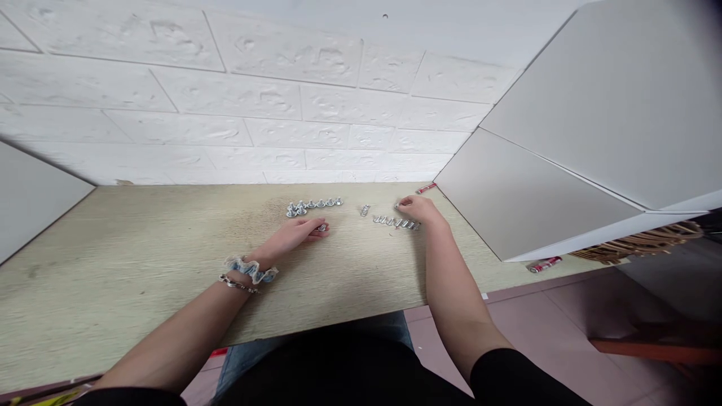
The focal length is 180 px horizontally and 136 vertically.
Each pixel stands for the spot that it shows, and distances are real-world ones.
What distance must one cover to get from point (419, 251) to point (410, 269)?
5.7 cm

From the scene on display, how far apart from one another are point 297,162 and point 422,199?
0.32 meters

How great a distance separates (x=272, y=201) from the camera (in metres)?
0.44

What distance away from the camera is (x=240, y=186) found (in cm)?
47.0

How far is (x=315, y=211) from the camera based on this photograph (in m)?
0.43

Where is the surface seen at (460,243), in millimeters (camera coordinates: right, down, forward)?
(247, 122, 416)

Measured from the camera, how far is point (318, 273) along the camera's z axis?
1.027 feet

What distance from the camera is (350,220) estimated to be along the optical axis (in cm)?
41.8

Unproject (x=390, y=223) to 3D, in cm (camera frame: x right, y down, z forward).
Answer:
(8.6, 6.0, 42.7)

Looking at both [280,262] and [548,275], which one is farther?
[548,275]

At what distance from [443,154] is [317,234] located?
0.45 meters

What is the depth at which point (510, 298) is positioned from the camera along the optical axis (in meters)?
1.15

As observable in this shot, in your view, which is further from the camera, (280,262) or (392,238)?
(392,238)

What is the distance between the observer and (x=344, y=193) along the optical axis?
19.39 inches

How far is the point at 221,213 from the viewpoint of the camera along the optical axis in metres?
0.39

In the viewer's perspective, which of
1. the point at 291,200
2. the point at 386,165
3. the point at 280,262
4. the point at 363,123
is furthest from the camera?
the point at 386,165

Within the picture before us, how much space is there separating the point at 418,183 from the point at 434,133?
22.2cm

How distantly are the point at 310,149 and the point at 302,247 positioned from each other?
284 mm

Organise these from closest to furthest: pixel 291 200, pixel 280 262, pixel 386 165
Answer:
1. pixel 280 262
2. pixel 291 200
3. pixel 386 165

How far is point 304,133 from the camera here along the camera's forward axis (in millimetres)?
374

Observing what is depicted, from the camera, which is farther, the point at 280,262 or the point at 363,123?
the point at 363,123

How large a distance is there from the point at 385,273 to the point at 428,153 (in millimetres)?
416

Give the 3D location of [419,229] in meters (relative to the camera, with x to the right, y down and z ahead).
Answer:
(0.155, 0.077, 0.423)
